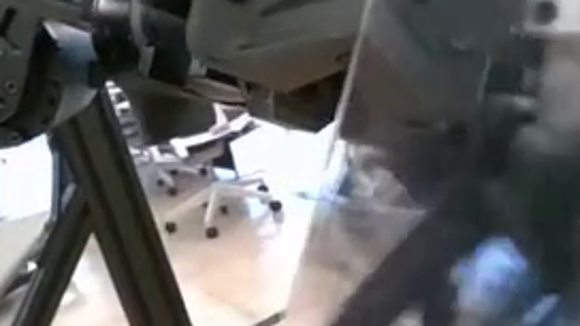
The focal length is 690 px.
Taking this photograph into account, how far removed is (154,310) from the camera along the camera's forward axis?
1.611 feet

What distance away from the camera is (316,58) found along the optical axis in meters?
0.162

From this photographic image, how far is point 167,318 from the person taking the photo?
0.496m

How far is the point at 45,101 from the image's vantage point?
0.262 m

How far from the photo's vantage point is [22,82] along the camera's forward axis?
0.257 m

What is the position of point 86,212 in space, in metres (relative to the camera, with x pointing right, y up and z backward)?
(-0.138, -0.034, -0.464)

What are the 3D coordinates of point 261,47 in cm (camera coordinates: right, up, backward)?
(-0.7, 2.6, -16.1)

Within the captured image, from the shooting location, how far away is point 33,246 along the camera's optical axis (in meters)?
1.008

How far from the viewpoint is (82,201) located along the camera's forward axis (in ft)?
1.506

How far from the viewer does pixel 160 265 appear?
491mm

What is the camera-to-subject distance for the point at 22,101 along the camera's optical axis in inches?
10.15
